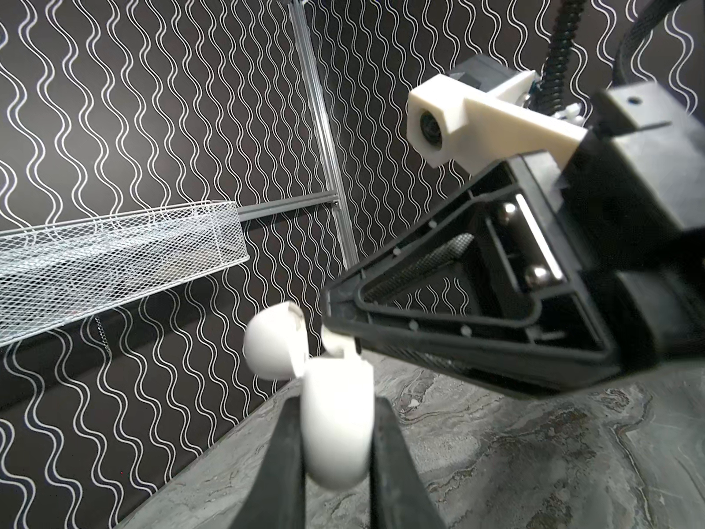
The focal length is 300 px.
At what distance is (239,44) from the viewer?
0.719 m

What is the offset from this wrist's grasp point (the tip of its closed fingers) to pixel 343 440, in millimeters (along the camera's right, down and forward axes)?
(2, -7, -25)

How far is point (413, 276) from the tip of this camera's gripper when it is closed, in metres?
0.057

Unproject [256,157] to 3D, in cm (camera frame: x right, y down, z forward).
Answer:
(-25.0, -26.2, 74.5)

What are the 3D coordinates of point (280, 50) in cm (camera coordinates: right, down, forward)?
(-21.3, -58.4, 82.5)

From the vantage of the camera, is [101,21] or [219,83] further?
[219,83]

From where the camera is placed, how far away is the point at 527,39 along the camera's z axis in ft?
1.882

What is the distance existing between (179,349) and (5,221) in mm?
315

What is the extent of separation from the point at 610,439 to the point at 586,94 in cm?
53.8

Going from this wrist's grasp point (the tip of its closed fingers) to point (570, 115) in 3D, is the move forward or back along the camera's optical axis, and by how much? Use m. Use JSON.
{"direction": "forward", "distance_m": 0.037}

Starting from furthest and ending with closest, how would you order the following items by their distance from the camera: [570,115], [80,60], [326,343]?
1. [80,60]
2. [570,115]
3. [326,343]

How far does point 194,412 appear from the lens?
585 mm

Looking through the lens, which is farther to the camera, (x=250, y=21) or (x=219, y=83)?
(x=250, y=21)

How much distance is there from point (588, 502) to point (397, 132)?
2.440 ft

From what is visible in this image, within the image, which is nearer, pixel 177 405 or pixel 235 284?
pixel 177 405

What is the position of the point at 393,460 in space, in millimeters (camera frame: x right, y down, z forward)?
(9, 42, 71)

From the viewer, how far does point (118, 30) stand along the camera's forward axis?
1.689ft

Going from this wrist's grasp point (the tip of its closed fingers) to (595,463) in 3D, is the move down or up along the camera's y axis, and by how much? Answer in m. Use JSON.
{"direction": "down", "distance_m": 0.180}

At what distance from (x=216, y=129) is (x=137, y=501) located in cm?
68.5

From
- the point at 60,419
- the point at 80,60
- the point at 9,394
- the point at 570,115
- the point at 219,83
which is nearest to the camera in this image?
the point at 570,115

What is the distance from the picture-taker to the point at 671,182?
0.065 meters

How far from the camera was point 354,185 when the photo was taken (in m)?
0.930

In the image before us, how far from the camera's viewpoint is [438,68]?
684mm

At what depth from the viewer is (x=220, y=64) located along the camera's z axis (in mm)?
676

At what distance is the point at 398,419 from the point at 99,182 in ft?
2.104

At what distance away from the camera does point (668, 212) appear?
63mm

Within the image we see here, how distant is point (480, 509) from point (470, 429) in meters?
0.117
